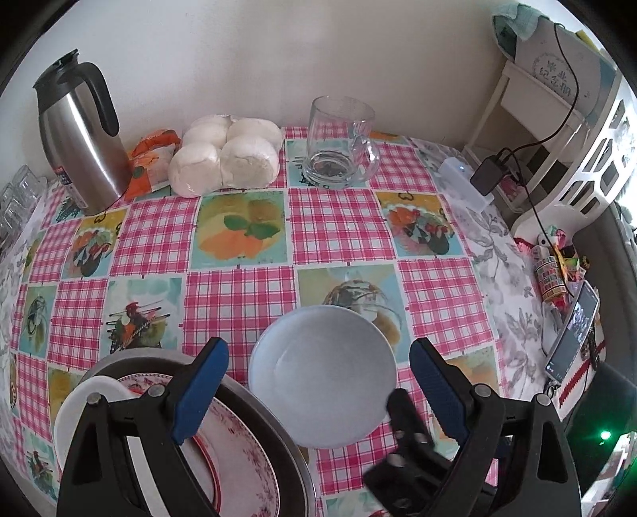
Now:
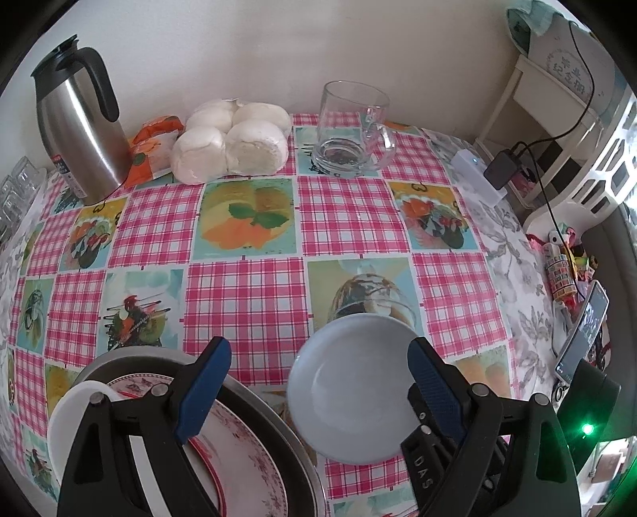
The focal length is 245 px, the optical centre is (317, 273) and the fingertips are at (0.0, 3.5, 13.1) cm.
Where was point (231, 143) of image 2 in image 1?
[225, 158]
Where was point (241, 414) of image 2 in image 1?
[236, 410]
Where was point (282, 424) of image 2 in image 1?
[275, 420]
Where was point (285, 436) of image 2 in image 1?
[277, 431]
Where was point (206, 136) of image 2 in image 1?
[202, 151]
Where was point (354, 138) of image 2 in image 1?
[343, 150]
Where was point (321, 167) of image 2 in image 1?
[311, 179]
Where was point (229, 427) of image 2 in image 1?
[224, 422]
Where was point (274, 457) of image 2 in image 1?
[266, 450]
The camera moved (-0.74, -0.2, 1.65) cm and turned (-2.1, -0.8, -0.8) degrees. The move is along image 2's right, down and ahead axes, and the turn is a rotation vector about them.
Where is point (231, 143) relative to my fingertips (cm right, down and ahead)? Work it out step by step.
In image 1: (225, 158)
Lens distortion: too large to triangulate
Depth ≈ 23.6 cm
Right of the camera ≈ -9.7 cm
Down from the camera ≈ -14.7 cm
Offset = (right, down, depth) − fingertips = (-9.7, -14.7, 23.6) − (0.0, 3.5, 13.1) = (-9.7, -18.2, 10.5) cm
Would the fingertips close on that exact spot? no
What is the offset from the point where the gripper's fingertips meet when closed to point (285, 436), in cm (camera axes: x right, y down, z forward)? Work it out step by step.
In image 1: (277, 431)
Lens distortion: too large to triangulate
Depth ≈ 13.1 cm
Right of the camera ≈ -2.1 cm
Down from the camera ≈ 10.5 cm
Offset = (right, down, depth) − fingertips = (-2.1, 10.5, 13.1) − (0.0, 3.5, 13.1) = (-2.1, 7.0, 0.0) cm
Would the fingertips close on that exact spot? no
